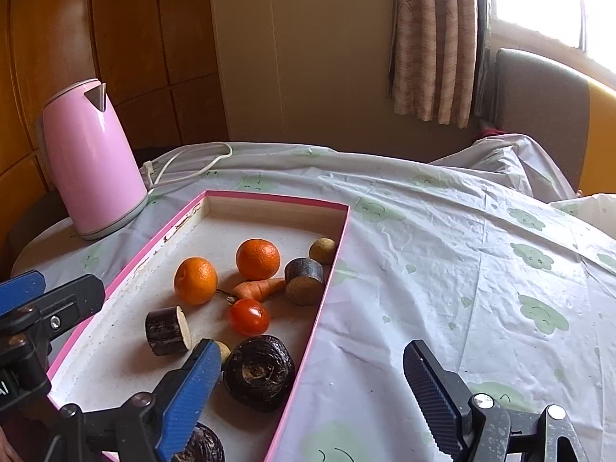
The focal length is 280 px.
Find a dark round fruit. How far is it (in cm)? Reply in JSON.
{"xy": [258, 370], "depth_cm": 16.1}
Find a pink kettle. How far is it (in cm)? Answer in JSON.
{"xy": [96, 165], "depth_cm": 29.5}
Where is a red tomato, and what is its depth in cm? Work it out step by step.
Location: (248, 316)
Edges: (236, 331), (261, 305)
Size in the image = sqrt((261 - 236)**2 + (331 - 305)**2) = 36 px
True size ~ 2.7 cm
Depth = focal length * true size / size in the image = 280 * 2.7 / 36 = 21.0 cm
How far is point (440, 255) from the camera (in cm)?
28.1
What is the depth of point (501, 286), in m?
0.242
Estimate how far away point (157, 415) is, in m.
0.064
